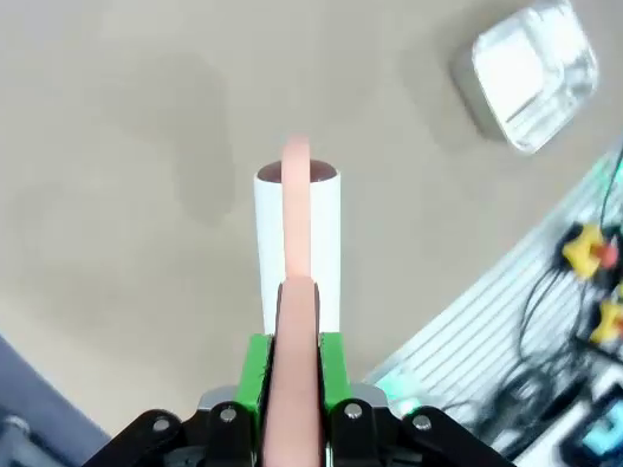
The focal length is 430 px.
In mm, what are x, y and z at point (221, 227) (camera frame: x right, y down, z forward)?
(-82, -6, 385)

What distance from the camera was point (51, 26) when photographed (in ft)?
0.98

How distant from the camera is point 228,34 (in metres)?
0.35

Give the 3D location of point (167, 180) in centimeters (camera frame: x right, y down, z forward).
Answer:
(-12.7, -4.8, 36.2)

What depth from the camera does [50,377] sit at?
0.37 m

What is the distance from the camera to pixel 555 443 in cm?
79.6

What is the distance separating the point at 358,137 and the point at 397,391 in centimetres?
44.8

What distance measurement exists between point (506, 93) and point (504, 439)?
0.70 m

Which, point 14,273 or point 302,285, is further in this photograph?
point 14,273

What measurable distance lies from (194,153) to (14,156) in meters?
0.17

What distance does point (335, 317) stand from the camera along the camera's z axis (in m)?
0.23

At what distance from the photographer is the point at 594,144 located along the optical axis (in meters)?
0.50

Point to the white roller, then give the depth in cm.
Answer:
(325, 246), 21.3 cm

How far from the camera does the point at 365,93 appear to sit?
1.300 ft

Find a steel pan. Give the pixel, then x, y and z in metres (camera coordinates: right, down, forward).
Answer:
(533,71), at (0.271, -0.197, 0.448)

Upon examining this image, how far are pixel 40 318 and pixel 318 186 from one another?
12.71 inches

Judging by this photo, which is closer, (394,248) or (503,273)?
(394,248)

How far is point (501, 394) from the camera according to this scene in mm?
738

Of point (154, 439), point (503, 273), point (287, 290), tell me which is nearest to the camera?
point (154, 439)
